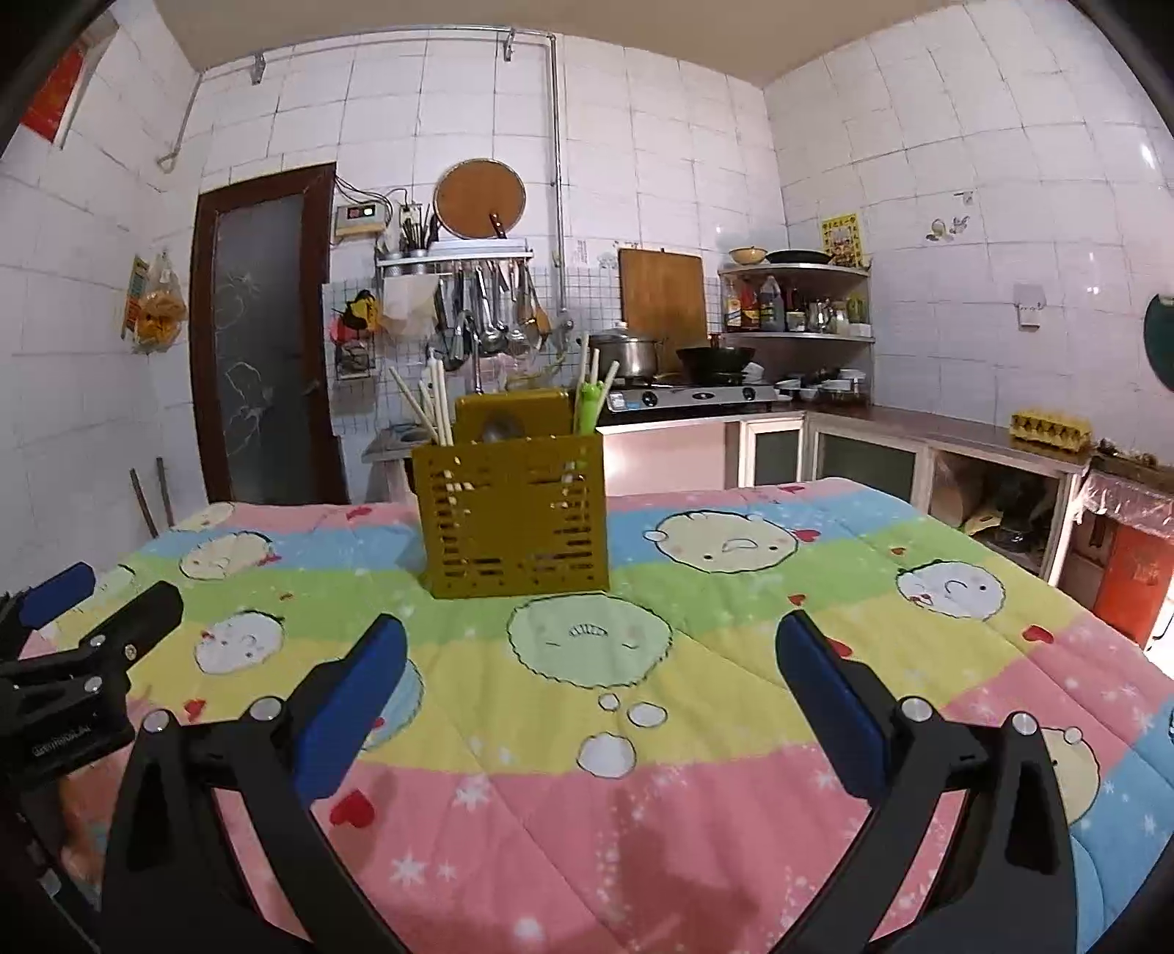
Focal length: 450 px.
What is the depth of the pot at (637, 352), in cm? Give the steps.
True size ≈ 25.1 cm
Opposite edges: (588, 343), (658, 364)
Size in the image = √((658 − 588)² + (364 − 343)²) = 73 px
Distance = focal length × true size ÷ size in the image = 450 × 25.1 ÷ 73 = 154.7 cm
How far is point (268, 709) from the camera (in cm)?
6.1
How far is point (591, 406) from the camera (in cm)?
39.6
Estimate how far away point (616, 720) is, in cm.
21.9
